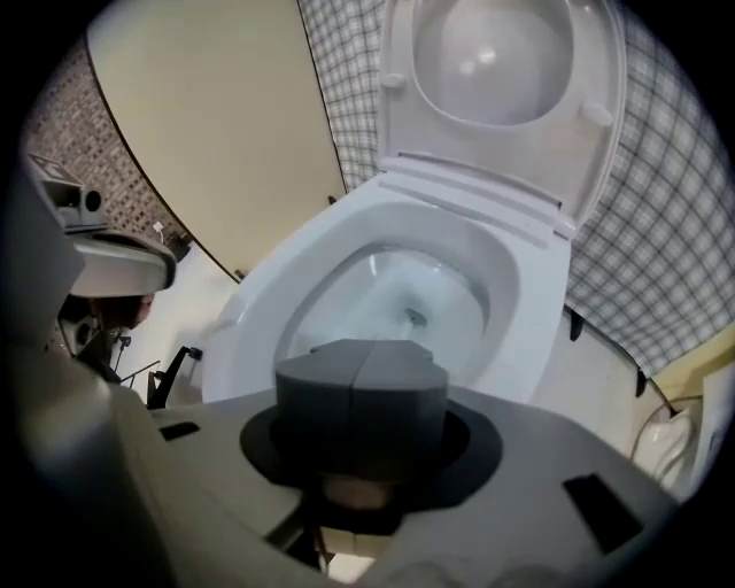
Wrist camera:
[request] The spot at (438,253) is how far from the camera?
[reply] 31.3 centimeters
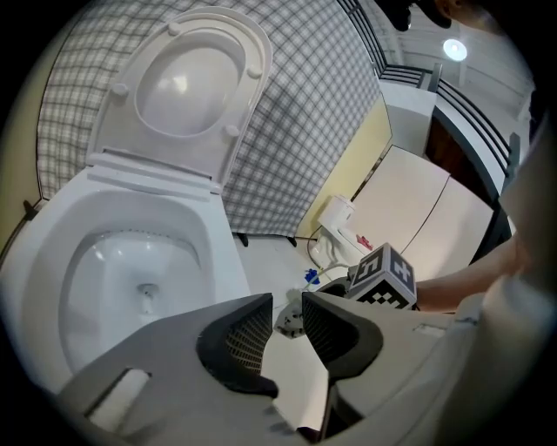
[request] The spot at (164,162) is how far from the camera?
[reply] 24.0 centimeters
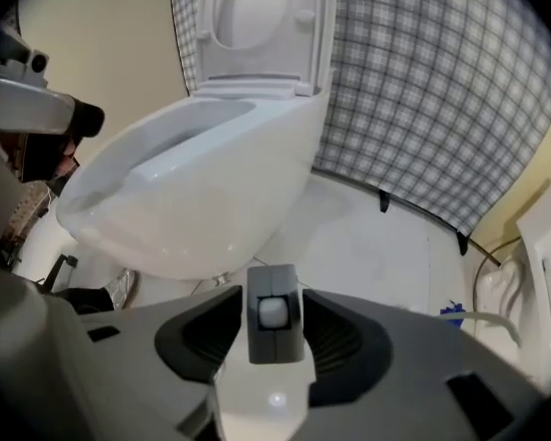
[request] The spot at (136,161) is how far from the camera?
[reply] 25.6 centimeters
